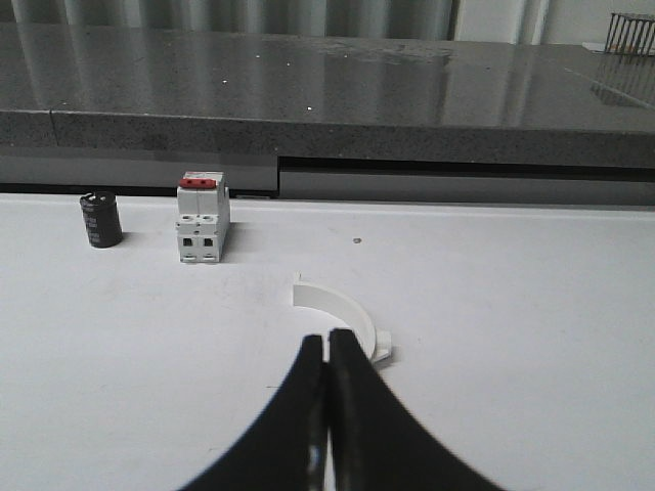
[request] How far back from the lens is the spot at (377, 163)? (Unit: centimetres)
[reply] The distance from the camera to the spot at (377, 163) is 58.6 cm.
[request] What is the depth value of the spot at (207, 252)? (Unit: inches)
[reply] The camera sees the spot at (207, 252) at a depth of 17.9 in.
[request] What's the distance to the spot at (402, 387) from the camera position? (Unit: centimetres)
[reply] From where the picture was taken, the spot at (402, 387) is about 34.2 cm away.
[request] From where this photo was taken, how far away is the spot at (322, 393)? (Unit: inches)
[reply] The distance from the camera to the spot at (322, 393) is 3.4 in.
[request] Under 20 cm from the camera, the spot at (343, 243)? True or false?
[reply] False
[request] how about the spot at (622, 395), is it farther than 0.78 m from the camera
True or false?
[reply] False
